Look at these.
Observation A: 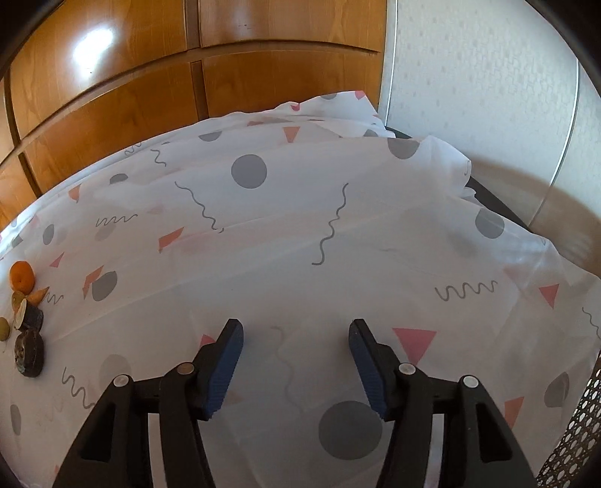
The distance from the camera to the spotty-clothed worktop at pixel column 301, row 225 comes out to 17 cm.
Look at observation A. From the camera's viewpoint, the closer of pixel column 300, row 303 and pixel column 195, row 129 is pixel column 300, row 303.
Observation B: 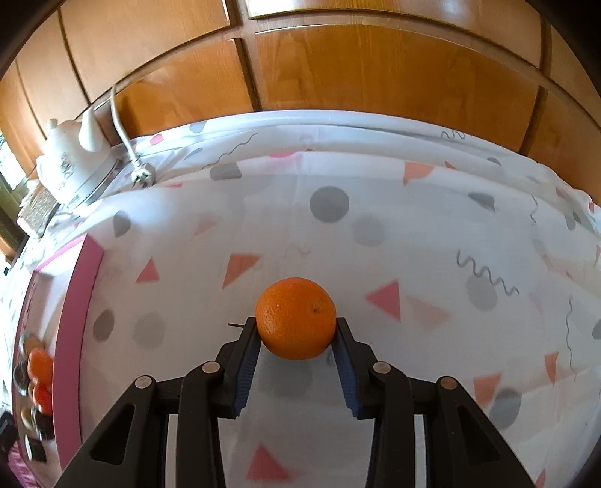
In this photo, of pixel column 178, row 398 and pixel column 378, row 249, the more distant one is pixel column 378, row 249.
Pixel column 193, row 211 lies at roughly 19 cm from the camera.
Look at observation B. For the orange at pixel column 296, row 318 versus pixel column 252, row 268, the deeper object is pixel column 252, row 268.
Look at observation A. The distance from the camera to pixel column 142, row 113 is 26 cm.
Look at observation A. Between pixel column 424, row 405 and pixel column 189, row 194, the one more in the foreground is pixel column 424, row 405.
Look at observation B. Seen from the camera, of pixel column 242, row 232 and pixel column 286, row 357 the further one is pixel column 242, row 232.
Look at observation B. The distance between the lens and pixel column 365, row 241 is 16 cm.
